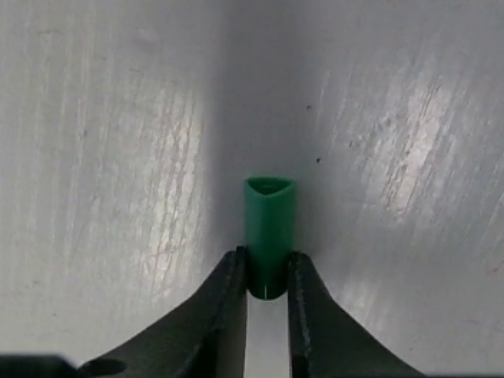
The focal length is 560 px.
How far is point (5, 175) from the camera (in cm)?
14.0
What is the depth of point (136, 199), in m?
0.143
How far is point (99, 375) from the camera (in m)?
0.069
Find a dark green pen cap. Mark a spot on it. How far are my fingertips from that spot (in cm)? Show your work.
Where the fingertips would meet: at (270, 263), depth ≈ 14.9 cm
Dark green pen cap: at (268, 194), depth ≈ 13.5 cm
Ahead = object depth - fingertip depth = 13.5 - 14.9 = -1.4 cm
Right of the fingertips ≈ 0.0 cm
Down from the fingertips ≈ -1.8 cm
Total distance = √(ahead² + right² + down²) = √((-1.4)² + 0.0² + (-1.8)²) = 2.3 cm
